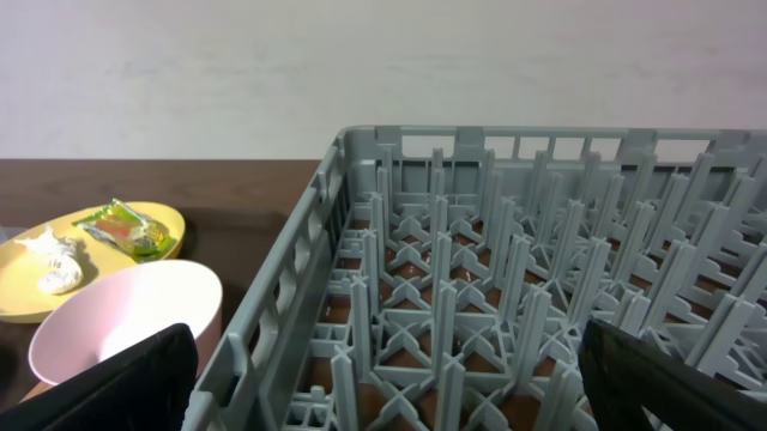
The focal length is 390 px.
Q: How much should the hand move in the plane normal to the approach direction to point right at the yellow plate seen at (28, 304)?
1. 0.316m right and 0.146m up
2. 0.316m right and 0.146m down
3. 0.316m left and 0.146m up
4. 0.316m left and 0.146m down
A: 4.
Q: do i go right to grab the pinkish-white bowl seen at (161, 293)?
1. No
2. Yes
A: 1.
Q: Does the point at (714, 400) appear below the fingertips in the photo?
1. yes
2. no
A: 1.
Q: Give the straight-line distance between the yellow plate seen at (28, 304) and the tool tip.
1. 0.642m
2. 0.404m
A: 2.
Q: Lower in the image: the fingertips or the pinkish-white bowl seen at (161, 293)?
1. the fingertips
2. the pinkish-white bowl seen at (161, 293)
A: 1.
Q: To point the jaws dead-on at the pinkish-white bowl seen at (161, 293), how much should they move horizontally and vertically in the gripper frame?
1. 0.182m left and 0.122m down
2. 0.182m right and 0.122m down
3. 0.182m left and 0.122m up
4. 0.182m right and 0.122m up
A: 1.
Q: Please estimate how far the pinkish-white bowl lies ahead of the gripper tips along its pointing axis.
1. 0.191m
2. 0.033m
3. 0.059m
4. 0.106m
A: 1.
